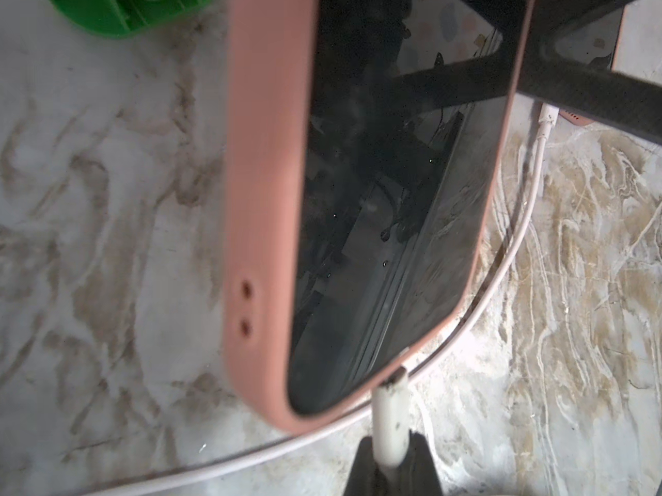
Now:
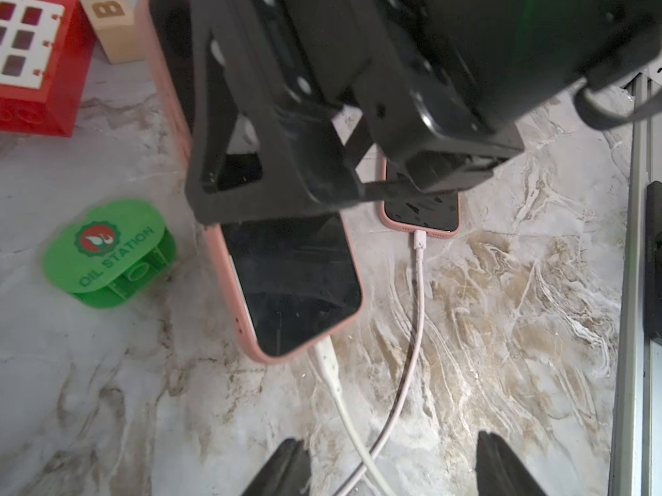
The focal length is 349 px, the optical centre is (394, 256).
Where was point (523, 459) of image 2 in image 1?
[591, 420]
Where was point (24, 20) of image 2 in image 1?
out of view
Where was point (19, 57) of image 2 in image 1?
out of view
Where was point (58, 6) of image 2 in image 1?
out of view
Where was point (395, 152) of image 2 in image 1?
moved
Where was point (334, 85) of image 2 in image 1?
moved
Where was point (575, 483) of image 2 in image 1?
[634, 461]
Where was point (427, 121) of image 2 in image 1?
moved
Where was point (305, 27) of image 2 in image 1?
moved
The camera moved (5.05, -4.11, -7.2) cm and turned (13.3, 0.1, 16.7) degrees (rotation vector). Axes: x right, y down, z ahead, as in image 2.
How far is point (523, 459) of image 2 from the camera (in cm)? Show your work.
Same point in image 1: (591, 420)
Lens distortion: small, but non-square pixels can throw off triangulation
Depth ≈ 26.0 cm
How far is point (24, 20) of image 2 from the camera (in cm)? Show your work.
Same point in image 1: out of view, so can't triangulate
Depth ≈ 23.3 cm
